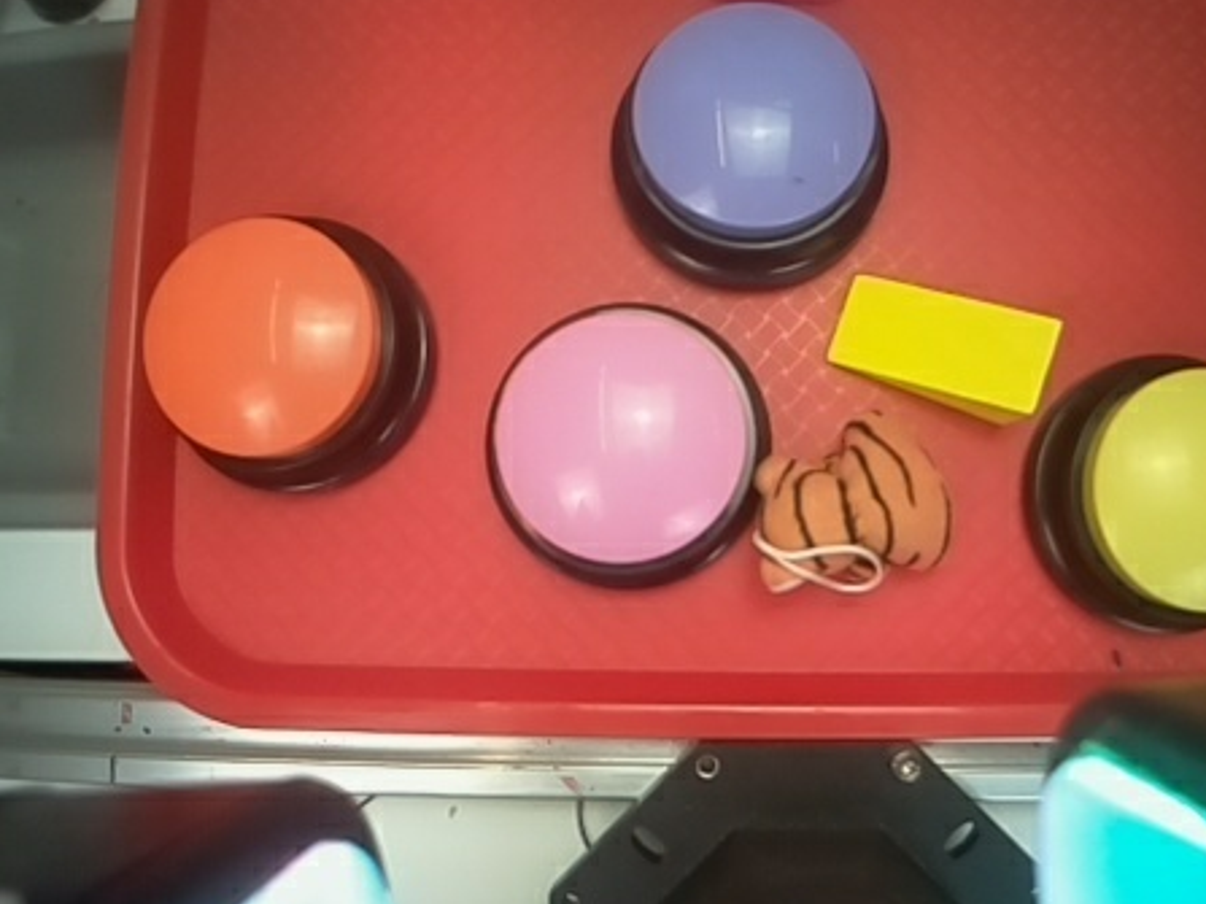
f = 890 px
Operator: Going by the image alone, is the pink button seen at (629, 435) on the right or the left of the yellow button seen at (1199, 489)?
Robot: Left.
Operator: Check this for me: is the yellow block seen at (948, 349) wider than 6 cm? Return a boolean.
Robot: False
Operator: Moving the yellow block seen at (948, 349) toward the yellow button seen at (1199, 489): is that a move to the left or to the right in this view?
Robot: Right.
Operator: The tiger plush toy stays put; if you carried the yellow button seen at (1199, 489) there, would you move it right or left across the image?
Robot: Left.
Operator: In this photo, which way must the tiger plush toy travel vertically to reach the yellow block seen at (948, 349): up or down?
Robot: Up.
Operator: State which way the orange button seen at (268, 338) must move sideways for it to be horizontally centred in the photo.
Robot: Right.
